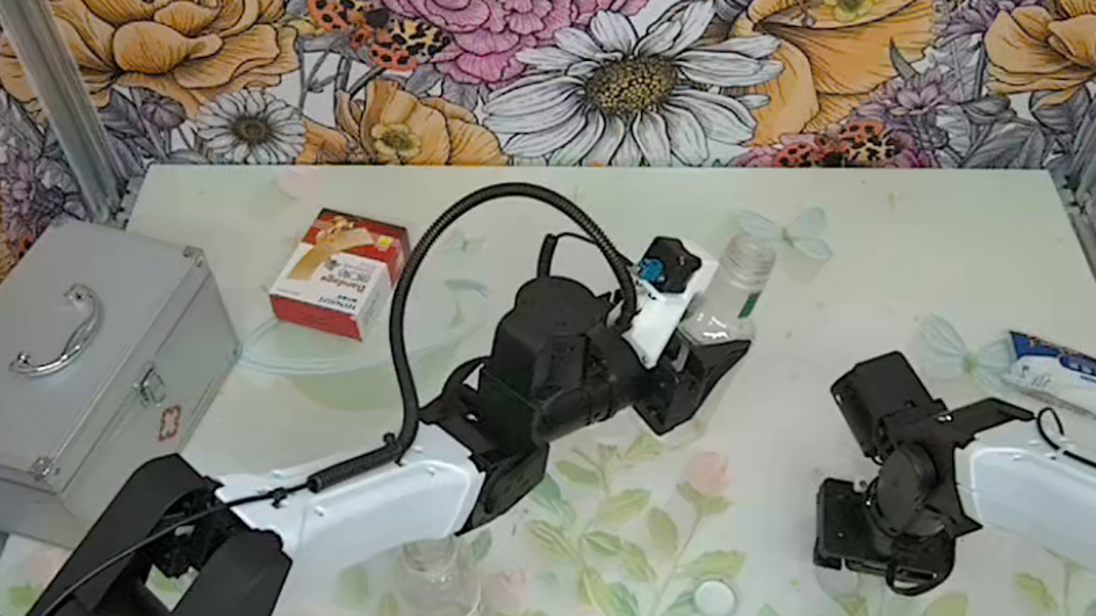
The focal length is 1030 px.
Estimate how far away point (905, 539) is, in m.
0.784
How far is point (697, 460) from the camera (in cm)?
100.2
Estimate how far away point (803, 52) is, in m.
1.141
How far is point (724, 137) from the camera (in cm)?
123.7
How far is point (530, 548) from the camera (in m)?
0.946
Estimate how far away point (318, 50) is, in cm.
112.8
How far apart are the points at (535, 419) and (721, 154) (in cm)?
65.0
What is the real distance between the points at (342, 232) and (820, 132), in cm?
57.5
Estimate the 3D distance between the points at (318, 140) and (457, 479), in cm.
70.8
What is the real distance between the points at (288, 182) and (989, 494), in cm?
89.2
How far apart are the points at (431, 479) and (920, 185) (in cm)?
86.6
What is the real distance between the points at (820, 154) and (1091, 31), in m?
0.317
